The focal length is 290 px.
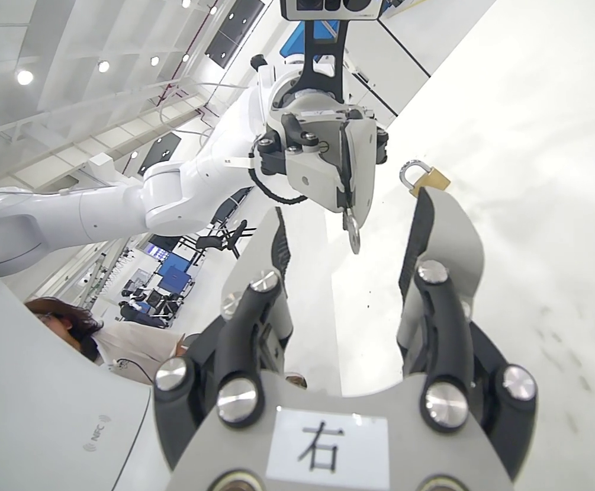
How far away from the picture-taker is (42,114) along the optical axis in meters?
4.159

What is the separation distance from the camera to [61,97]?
13.912 feet

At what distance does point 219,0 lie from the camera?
198.10 inches

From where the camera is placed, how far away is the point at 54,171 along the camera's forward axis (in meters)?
4.717

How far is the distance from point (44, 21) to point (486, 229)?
16.567 feet

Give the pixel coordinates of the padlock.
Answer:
(425, 179)

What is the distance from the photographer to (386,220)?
0.435 metres

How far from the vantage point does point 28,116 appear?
402.3 centimetres

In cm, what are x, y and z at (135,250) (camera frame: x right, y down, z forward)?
(-294.9, 7.2, 543.9)

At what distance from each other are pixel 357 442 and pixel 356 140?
0.399ft

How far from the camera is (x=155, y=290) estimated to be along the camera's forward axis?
4959 mm

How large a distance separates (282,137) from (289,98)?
0.209 ft

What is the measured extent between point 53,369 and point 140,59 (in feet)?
21.203

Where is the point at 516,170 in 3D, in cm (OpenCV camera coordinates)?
(22.0, -7.3, 25.6)

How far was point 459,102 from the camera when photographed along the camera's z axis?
40.2 centimetres

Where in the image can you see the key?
(353, 227)

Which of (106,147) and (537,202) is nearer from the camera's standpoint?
(537,202)

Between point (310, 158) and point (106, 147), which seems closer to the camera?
point (310, 158)

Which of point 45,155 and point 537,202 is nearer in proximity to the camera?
point 537,202
